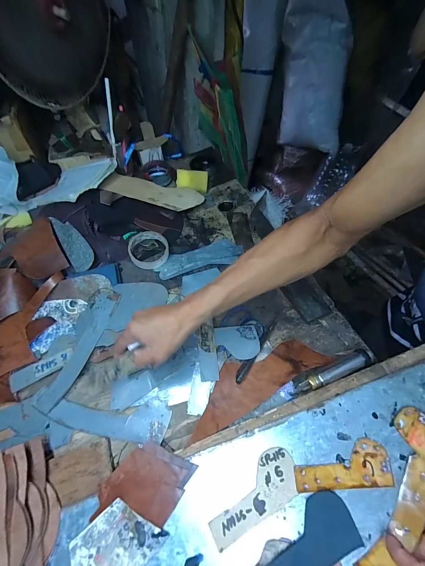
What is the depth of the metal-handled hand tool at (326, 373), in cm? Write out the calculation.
Opposite edges: (290, 394), (371, 358)
Physical span across the view ~ 13.6 cm
Span in pixels = sqrt((371 - 290)**2 + (394 - 358)**2) = 89 px
Focal length ~ 260 px
Distance = focal length * physical span / span in pixels = 260 * 13.6 / 89 = 39.7 cm
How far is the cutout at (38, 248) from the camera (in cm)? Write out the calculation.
Opposite edges: (0, 256), (53, 230)
Physical span across the view ~ 12.4 cm
Span in pixels = sqrt((53 - 0)**2 + (256 - 230)**2) = 59 px
Distance = focal length * physical span / span in pixels = 260 * 12.4 / 59 = 54.6 cm
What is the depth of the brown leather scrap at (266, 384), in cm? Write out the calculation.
Opposite edges: (188, 446), (330, 356)
Physical span across the view ~ 26.7 cm
Span in pixels = sqrt((330 - 188)**2 + (446 - 356)**2) = 168 px
Distance = focal length * physical span / span in pixels = 260 * 26.7 / 168 = 41.3 cm
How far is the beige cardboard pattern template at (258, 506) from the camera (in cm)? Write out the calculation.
Opposite edges: (211, 534), (293, 461)
Physical span across the view ~ 13.5 cm
Span in pixels = sqrt((293 - 211)**2 + (534 - 461)**2) = 110 px
Distance = focal length * physical span / span in pixels = 260 * 13.5 / 110 = 31.9 cm
